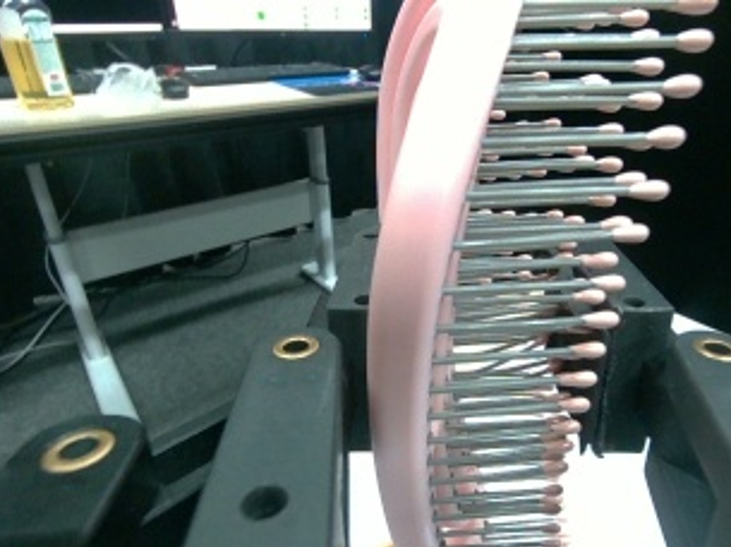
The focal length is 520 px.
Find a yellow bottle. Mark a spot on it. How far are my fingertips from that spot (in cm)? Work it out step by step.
Where the fingertips would meet: pixel (489, 297), depth: about 11.2 cm
Yellow bottle: pixel (32, 56), depth: about 90.7 cm
Ahead = object depth - fingertip depth = 90.7 - 11.2 = 79.5 cm
Right of the fingertips: about -73.3 cm
Down from the fingertips: about -41.0 cm
Distance = sqrt(ahead^2 + right^2 + down^2) = sqrt(79.5^2 + (-73.3)^2 + (-41.0)^2) = 115.6 cm
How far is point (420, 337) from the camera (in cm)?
6.8
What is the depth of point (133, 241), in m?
1.47
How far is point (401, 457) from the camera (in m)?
0.07
